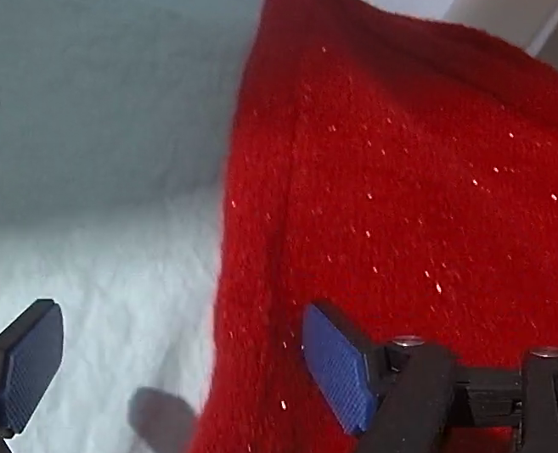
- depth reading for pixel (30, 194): 227mm.
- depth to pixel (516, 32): 395mm.
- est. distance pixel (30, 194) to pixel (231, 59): 129mm.
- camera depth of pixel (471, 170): 258mm.
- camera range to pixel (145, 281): 221mm.
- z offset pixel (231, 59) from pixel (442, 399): 219mm.
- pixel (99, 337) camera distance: 202mm.
